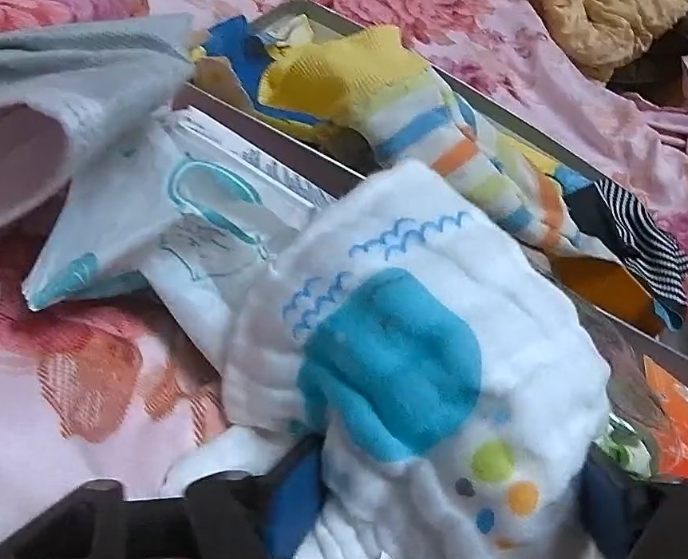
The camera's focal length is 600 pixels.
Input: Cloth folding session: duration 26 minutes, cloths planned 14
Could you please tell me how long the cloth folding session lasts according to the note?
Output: The session lasts 26 minutes.
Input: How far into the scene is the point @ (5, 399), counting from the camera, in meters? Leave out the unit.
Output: 0.116
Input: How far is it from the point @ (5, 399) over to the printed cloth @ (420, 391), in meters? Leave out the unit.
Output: 0.092
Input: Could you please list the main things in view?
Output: White printed cloth, other cloths, open box, floral fabric, dark gripper jaws
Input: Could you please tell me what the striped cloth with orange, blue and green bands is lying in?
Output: In a shallow, open box or tray
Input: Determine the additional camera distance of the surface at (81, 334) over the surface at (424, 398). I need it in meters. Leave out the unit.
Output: 0.026
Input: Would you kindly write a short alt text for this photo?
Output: A gripper holds a white cloth with a teal print above a floral fabric, with other folded cloths nearby.
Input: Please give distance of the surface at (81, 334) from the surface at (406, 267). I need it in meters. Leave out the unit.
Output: 0.087
